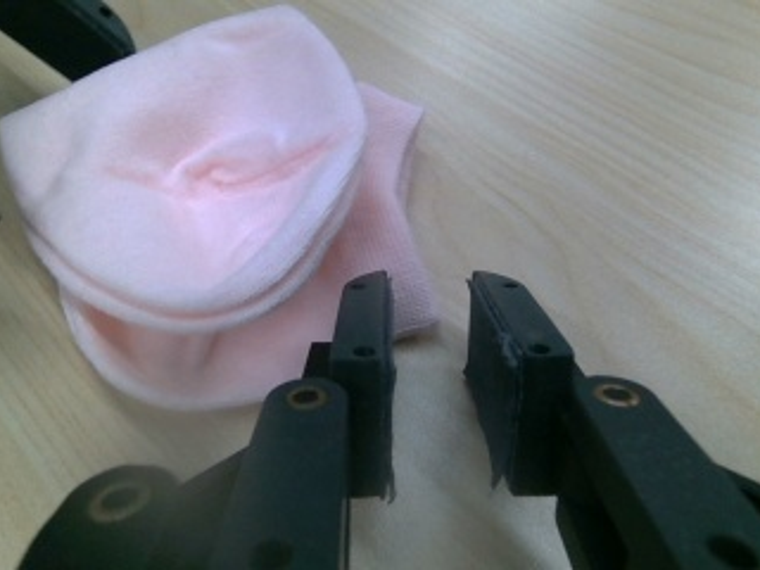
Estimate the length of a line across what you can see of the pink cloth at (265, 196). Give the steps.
True size ~ 9.1 cm
Edge pixels: (60, 285), (414, 133)
Apparent size = sqrt((414 - 60)**2 + (285 - 133)**2) = 385 px
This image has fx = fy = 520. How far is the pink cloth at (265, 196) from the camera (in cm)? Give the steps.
Distance from the camera = focal length * true size / apparent size = 520 * 9.1 / 385 = 12.3 cm
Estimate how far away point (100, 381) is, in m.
0.11
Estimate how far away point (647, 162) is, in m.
0.15
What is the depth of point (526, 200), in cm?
13.8
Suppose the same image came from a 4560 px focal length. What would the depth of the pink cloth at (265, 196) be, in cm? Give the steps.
Distance from the camera = focal length * true size / apparent size = 4560 * 9.1 / 385 = 107.8 cm
